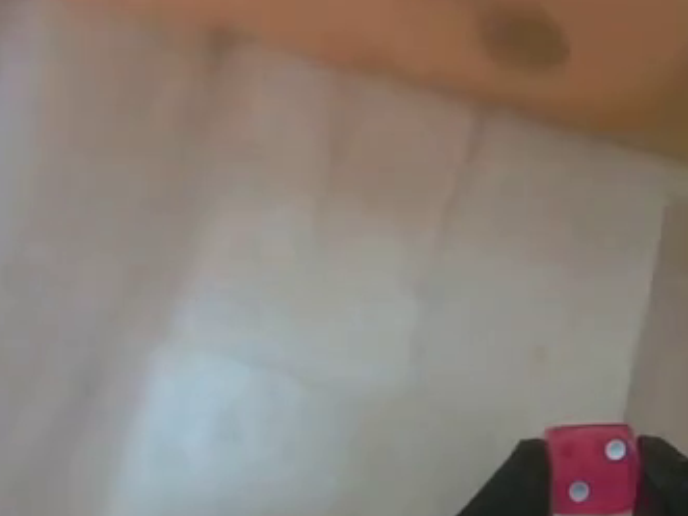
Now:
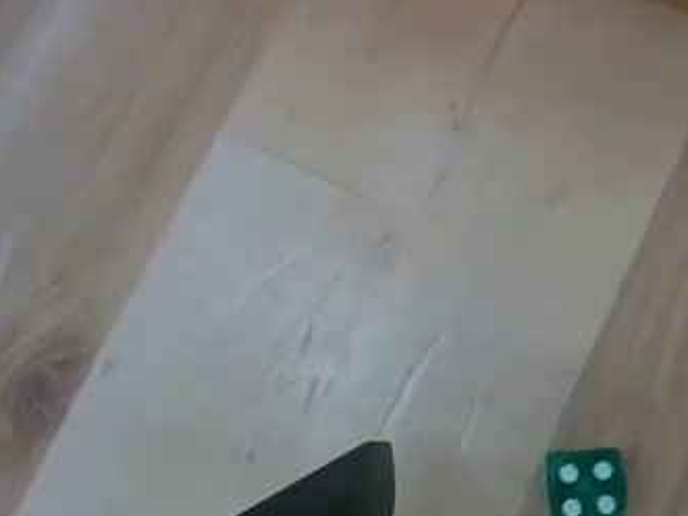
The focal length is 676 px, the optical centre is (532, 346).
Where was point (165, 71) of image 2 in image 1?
[86, 279]
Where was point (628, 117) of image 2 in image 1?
[594, 261]
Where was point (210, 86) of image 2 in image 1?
[144, 289]
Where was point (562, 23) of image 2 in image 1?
[512, 175]
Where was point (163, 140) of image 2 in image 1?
[97, 358]
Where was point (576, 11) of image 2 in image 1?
[524, 160]
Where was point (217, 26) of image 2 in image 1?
[139, 220]
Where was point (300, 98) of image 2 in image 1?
[250, 289]
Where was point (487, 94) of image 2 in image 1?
[451, 257]
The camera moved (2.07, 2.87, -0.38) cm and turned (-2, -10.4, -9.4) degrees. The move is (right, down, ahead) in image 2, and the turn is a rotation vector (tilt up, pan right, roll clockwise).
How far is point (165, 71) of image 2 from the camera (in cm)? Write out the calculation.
Match in image 1: (86, 279)
Lens distortion: small
With the camera's turn undone = (86, 279) rotated by (2, 10.4, 9.4) degrees = (259, 206)
Disparity in y = 206 − 71 = 135 px
Pixels from centre = 206 − 346 = -140 px
Depth = (focal length × move down − pixels from centre × move ahead) / disparity = (676 × 2.87 − (-140) × (-0.38)) / 135 = (1940.12 − 53.2) / 135 = 1886.92 / 135 = 14.0 cm
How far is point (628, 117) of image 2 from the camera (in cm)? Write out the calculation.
Match in image 1: (594, 261)
Lens distortion: small
With the camera's turn undone = (594, 261) rotated by (2, 10.4, 9.4) degrees = (737, 256)
Disparity in y = 256 − 117 = 139 px
Pixels from centre = 256 − 346 = -90 px
Depth = (focal length × move down − pixels from centre × move ahead) / disparity = (676 × 2.87 − (-90) × (-0.38)) / 139 = (1940.12 − 34.2) / 139 = 1905.92 / 139 = 13.7 cm
